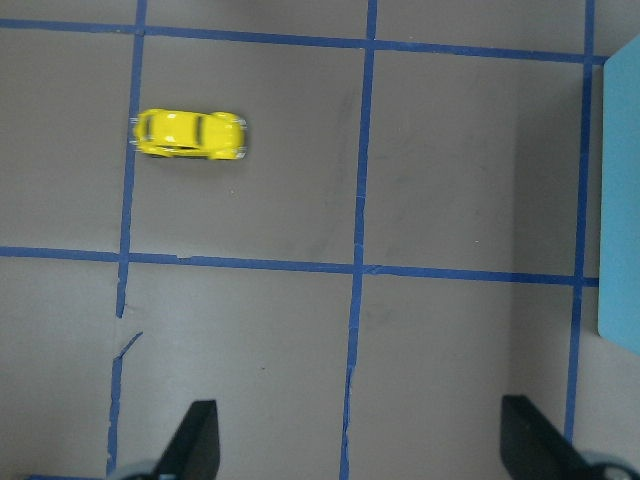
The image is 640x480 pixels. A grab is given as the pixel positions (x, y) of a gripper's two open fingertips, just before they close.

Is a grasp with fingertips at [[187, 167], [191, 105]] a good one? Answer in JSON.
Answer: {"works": true}

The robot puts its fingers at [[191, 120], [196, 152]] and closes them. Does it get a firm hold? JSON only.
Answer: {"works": false, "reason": "too_narrow"}

